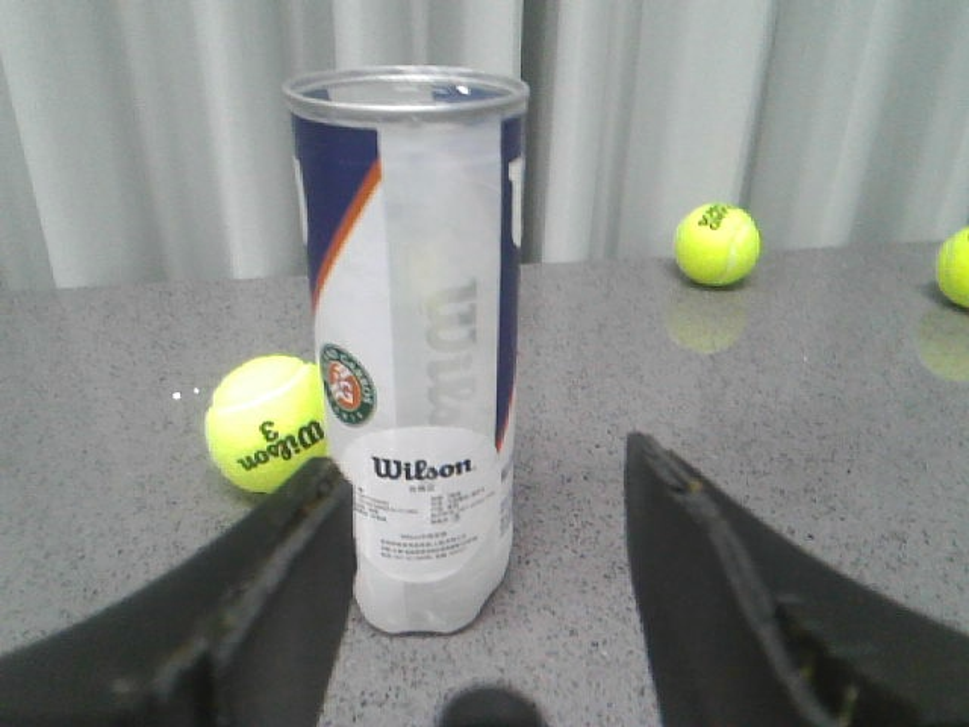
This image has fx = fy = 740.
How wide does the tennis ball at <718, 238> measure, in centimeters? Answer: roughly 6.3 cm
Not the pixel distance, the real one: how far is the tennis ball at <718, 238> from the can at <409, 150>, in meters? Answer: roughly 0.427 m
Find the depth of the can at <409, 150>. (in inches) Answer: roughly 8.1 in
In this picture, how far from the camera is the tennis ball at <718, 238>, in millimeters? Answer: roughly 582 mm
